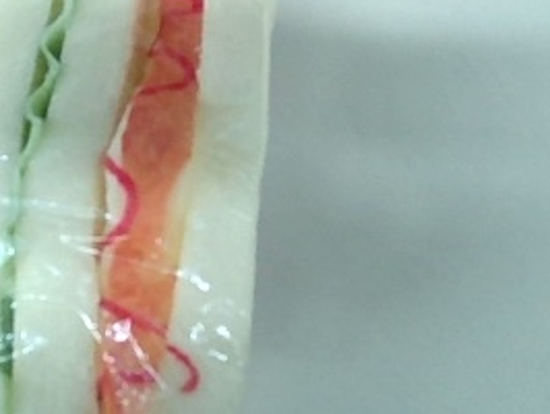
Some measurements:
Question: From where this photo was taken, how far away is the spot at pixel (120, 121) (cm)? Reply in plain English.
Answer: It's 10.6 cm away.

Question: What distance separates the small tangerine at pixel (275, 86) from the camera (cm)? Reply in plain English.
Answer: This image doesn't seem to have a small tangerine in it.

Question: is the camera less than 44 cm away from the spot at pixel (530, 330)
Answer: Yes

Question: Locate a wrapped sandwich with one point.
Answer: (110, 263)

